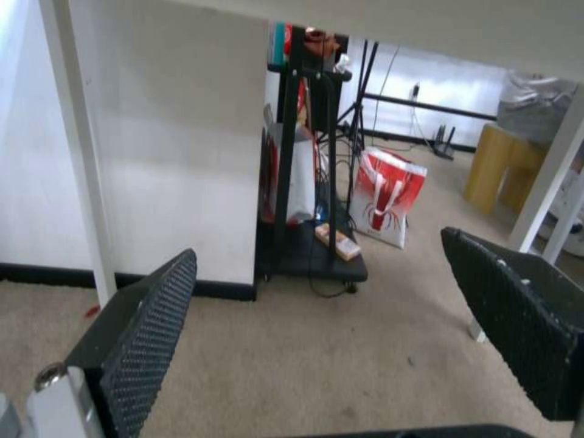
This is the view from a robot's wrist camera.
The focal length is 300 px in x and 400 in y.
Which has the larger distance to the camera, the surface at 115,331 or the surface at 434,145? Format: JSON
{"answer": "surface at 434,145"}
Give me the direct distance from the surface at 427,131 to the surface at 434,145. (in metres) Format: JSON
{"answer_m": 0.133}
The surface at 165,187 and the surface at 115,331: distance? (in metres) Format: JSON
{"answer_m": 0.840}
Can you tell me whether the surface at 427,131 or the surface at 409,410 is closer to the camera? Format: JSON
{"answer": "surface at 409,410"}
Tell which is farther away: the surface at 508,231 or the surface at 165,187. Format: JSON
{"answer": "surface at 508,231"}
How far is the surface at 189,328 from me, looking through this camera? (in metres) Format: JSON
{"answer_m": 0.886}
